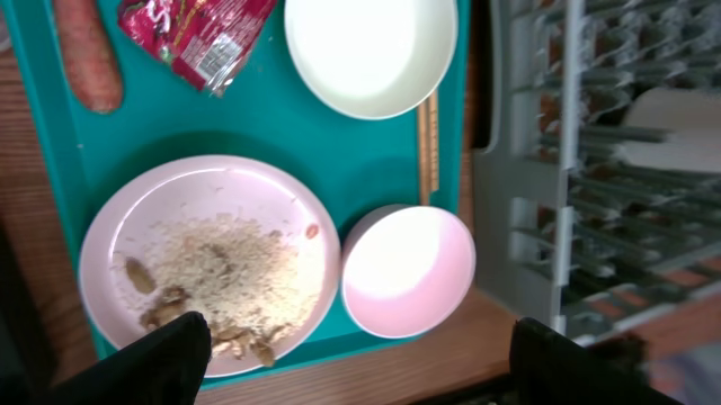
Q: Compute the distance between the fingertips and the white bowl seen at x=372, y=46. Give it in centimeters. Round it. Digits only.
A: 22
